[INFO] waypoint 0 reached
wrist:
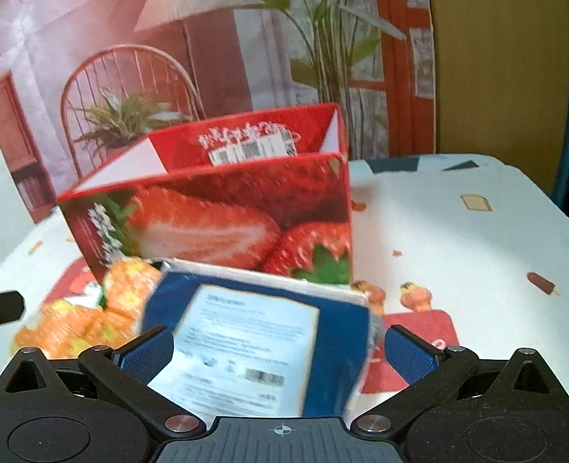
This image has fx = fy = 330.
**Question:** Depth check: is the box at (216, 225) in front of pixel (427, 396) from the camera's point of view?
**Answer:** No

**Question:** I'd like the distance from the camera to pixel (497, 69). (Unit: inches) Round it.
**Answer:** About 20 inches

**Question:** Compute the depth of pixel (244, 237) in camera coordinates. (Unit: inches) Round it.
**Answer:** About 11 inches

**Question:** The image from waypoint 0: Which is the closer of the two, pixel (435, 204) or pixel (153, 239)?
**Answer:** Pixel (153, 239)

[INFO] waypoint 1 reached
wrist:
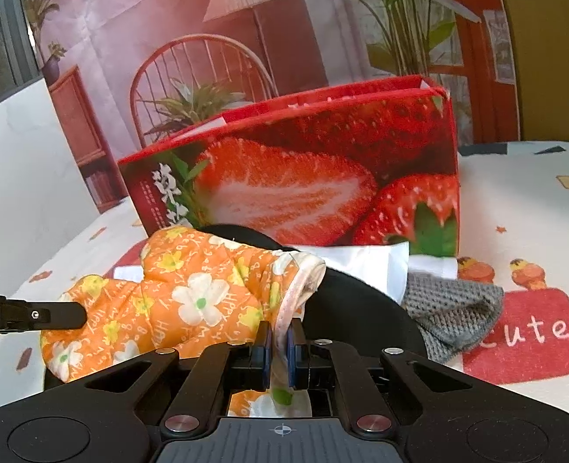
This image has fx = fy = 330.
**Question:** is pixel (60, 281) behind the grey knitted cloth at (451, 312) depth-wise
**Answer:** Yes

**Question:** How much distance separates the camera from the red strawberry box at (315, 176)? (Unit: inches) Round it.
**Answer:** About 9 inches

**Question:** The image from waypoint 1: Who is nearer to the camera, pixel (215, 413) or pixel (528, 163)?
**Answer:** Pixel (215, 413)

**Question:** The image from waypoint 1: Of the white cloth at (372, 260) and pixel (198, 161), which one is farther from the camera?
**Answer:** Pixel (198, 161)

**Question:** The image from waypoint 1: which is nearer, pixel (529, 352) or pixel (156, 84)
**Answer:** Pixel (529, 352)

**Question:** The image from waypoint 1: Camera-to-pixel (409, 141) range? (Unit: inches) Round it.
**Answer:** About 8 inches

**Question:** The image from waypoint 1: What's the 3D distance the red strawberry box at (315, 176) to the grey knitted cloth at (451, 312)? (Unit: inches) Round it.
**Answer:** About 5 inches

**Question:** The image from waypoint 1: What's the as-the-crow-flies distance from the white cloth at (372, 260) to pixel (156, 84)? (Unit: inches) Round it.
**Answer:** About 30 inches

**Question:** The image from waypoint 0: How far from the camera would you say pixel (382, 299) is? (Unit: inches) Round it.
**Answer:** About 12 inches

